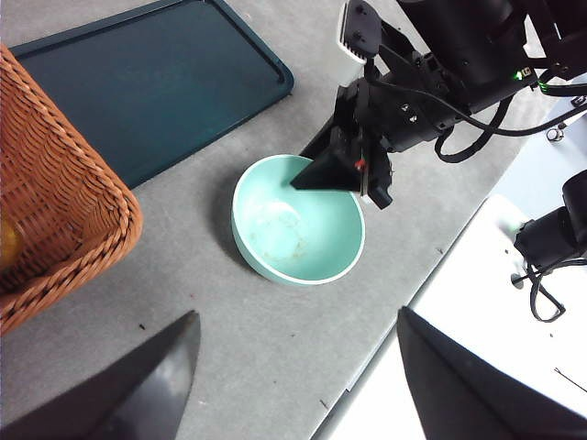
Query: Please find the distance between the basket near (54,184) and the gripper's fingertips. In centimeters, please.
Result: Approx. 26.7 centimeters
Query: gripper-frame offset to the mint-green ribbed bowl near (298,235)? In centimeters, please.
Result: 0.3 centimeters left / 8.5 centimeters down / 27.1 centimeters forward
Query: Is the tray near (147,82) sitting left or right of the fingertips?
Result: Left
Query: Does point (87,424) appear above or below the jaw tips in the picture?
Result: Below
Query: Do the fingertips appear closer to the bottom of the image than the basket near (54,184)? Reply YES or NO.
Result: YES
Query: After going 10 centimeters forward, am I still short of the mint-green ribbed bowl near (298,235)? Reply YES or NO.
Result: YES
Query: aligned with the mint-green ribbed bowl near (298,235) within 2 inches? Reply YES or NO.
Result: NO
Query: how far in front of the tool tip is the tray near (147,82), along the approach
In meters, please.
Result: Approx. 0.325 meters
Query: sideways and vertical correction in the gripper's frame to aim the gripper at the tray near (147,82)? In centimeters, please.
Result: 15.1 centimeters left / 5.4 centimeters up
